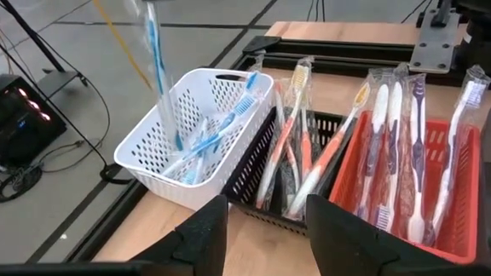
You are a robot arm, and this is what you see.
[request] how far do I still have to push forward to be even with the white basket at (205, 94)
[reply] roughly 0.352 meters
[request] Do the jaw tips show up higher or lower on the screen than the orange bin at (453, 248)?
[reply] higher
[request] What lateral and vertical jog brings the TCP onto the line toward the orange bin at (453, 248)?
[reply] right by 0.166 meters, down by 0.093 meters
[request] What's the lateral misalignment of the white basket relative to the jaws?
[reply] left by 0.065 meters
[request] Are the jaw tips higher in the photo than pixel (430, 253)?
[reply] yes
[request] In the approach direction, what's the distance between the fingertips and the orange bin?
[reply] roughly 0.089 meters
